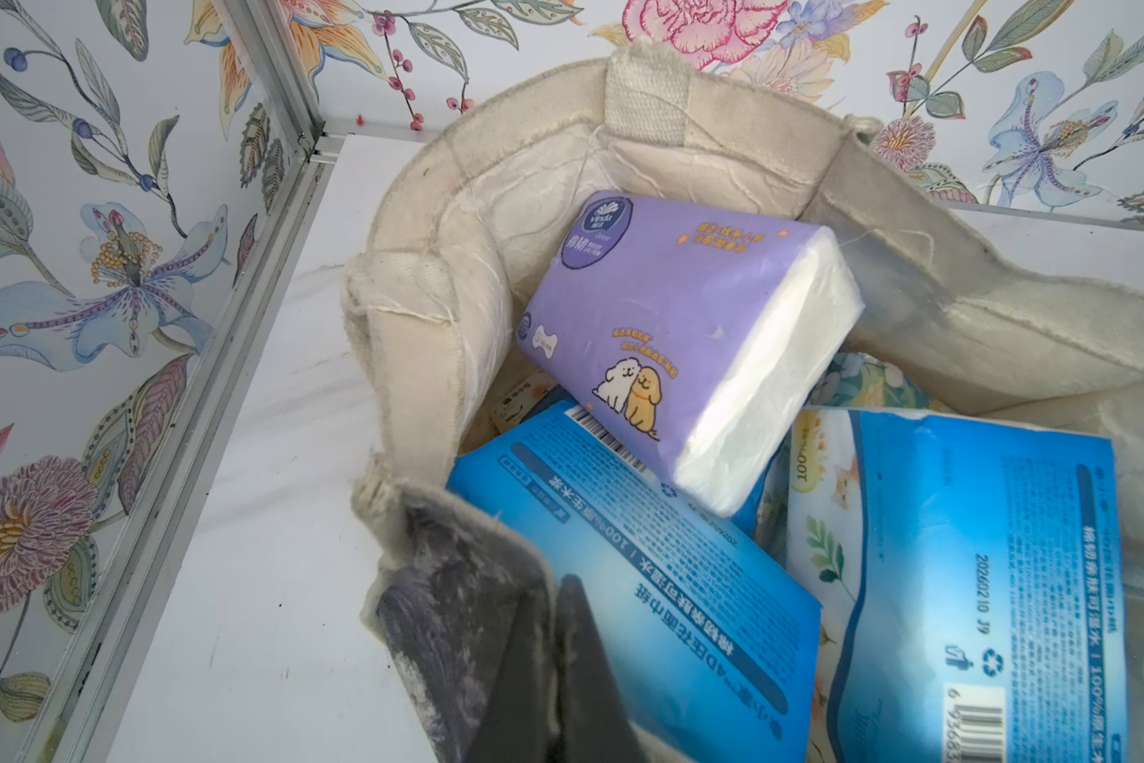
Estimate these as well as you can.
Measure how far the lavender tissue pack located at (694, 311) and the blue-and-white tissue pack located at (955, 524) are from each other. Approx. 116 mm.
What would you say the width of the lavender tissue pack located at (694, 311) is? Approx. 128 mm.
